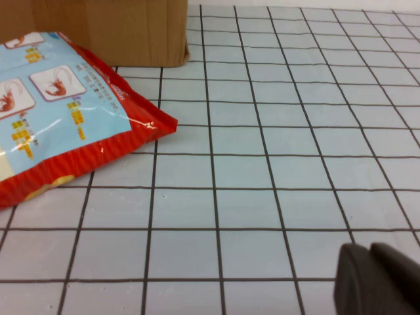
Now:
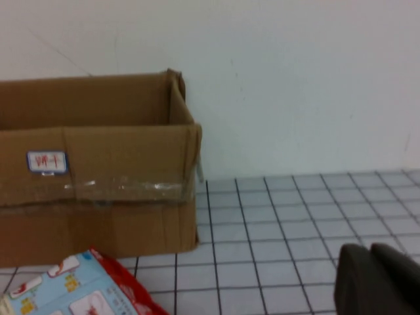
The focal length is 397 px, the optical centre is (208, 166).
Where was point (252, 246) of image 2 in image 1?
[249, 67]
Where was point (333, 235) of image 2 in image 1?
[341, 63]
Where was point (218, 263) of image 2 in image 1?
[210, 79]
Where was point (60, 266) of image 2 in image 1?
[20, 40]
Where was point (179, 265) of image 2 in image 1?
[165, 78]
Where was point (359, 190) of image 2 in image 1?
[374, 26]
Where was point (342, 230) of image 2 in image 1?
[352, 59]
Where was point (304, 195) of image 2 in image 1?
[311, 26]
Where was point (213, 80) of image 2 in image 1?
out of view
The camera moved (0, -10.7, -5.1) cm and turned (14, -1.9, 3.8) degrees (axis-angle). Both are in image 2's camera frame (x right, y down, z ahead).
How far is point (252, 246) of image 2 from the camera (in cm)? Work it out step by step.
Same point in image 1: (249, 67)
Lens distortion: small
Corrected for the turn = (249, 67) rotated by (-14, 1.9, -3.8) degrees = (258, 163)
Parallax in y = 163 - 246 = -83 px
Pixels from centre = 163 - 166 = -3 px
Depth = (focal length * move down - pixels from centre * move ahead) / parallax = (397 * (-10.7) - (-3) * (-5.1)) / (-83) = (-4247.9 - 15.3) / (-83) = -4263.2 / (-83) = 51.4 cm
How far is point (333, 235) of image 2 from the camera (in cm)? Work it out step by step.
Same point in image 1: (341, 63)
Lens distortion: small
Corrected for the turn = (341, 63) rotated by (-14, 1.9, -3.8) degrees = (347, 153)
Parallax in y = 153 - 235 = -82 px
Pixels from centre = 153 - 166 = -13 px
Depth = (focal length * move down - pixels from centre * move ahead) / parallax = (397 * (-10.7) - (-13) * (-5.1)) / (-82) = (-4247.9 - 66.3) / (-82) = -4314.2 / (-82) = 52.6 cm
